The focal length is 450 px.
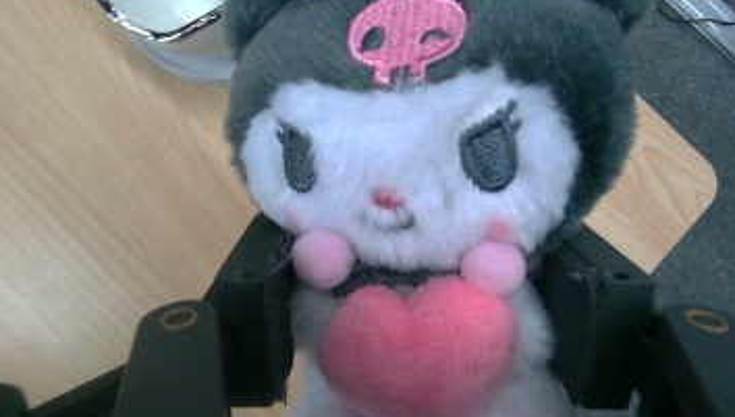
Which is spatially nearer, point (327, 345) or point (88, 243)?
point (327, 345)

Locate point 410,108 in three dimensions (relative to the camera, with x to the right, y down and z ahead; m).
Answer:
(0.007, -0.016, 0.072)

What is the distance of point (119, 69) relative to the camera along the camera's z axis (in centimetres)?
34.5

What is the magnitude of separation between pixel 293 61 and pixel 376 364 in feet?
0.165

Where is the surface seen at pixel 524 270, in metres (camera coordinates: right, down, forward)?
(0.027, 0.011, 0.077)

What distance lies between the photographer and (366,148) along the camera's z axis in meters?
0.074

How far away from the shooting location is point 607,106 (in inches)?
2.66

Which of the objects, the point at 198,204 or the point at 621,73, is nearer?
the point at 621,73

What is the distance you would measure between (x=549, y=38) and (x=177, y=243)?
321mm

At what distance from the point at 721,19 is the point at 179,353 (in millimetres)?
1408

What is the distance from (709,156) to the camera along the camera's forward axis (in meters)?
1.036

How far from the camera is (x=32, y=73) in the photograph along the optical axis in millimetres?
341

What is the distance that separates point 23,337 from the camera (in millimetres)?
324

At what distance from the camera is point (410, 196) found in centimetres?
7.4

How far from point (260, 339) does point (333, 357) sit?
12 mm

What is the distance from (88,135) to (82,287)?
113 mm

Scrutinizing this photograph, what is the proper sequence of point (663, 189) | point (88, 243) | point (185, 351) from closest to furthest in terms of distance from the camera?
point (185, 351), point (88, 243), point (663, 189)

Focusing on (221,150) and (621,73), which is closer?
(621,73)

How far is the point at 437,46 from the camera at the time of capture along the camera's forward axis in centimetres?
6.9

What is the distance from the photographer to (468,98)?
0.070m

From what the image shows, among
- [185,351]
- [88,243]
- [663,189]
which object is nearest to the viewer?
[185,351]

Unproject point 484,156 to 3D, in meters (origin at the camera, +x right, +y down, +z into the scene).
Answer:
(0.018, -0.008, 0.071)
